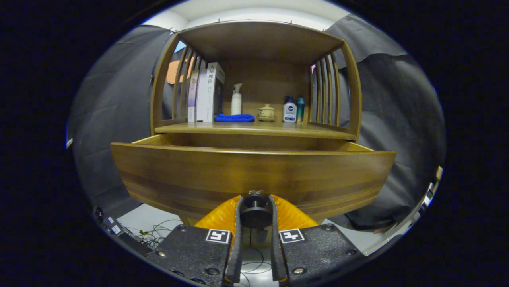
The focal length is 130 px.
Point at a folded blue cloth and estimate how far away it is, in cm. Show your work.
Position in the image: (234, 118)
Opposite edges: (216, 117), (254, 118)
Size in pixels = sqrt((254 - 216)^2 + (118 - 117)^2) = 38 px
Real size ≈ 14.0 cm
Distance from the camera = focal length * real size / size in pixels = 130 * 14.0 / 38 = 47.9 cm
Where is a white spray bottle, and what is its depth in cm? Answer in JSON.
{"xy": [236, 100], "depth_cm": 52.4}
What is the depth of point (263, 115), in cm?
52.2
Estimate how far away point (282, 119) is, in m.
0.583
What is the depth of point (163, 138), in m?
0.258
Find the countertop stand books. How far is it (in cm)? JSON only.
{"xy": [206, 95], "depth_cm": 40.4}
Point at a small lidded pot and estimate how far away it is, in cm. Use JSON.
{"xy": [266, 113], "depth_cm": 51.4}
